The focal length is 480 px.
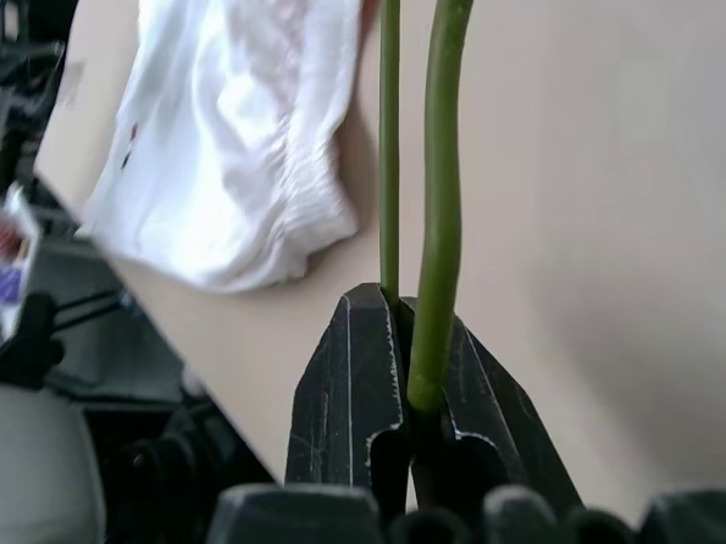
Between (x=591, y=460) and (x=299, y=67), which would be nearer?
(x=591, y=460)

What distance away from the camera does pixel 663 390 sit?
0.111 metres

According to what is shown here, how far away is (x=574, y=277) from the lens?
129 mm

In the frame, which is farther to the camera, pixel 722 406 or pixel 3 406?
pixel 3 406

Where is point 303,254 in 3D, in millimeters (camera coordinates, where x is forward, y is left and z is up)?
(207, 25, 8)

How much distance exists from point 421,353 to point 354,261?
0.418ft

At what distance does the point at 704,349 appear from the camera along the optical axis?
0.108 metres

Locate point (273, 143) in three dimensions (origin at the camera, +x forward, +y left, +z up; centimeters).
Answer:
(22.1, 4.0, 5.9)

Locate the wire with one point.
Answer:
[438,168]

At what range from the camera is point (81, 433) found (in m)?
0.319

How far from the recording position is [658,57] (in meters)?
0.124

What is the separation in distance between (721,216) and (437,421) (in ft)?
0.297

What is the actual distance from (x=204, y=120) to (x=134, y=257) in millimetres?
127

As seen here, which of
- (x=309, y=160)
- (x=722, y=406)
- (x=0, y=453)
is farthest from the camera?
(x=0, y=453)

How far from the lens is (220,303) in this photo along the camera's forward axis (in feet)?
0.831

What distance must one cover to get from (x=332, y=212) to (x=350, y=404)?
0.137m

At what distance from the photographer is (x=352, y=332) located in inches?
2.80

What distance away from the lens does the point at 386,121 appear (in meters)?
0.087
